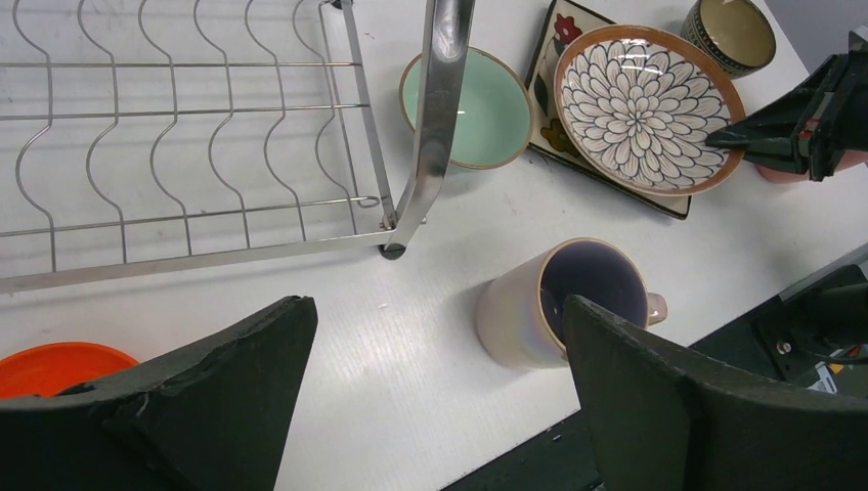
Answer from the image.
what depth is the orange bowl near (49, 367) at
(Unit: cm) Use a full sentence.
From the look of it, the orange bowl is 25.9cm from the camera.
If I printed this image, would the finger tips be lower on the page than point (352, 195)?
Yes.
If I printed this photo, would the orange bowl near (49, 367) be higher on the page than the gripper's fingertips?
No.
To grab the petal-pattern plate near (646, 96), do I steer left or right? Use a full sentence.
Relative to my fingers, the petal-pattern plate is on my right.
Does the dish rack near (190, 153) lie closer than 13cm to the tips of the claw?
no
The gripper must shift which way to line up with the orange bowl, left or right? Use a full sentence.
Aligning the TCP with the orange bowl requires a shift to the left.
